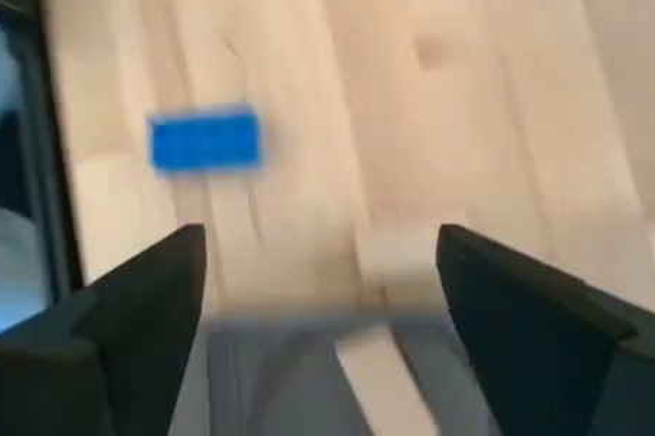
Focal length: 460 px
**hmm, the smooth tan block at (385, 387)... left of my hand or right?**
Right

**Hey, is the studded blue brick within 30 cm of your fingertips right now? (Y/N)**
Y

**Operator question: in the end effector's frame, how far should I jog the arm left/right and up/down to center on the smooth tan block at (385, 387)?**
5.0 cm to the right, then 15.4 cm down

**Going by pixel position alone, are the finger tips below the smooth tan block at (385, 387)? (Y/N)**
N

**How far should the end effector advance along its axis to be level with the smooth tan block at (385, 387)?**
About 11.1 cm

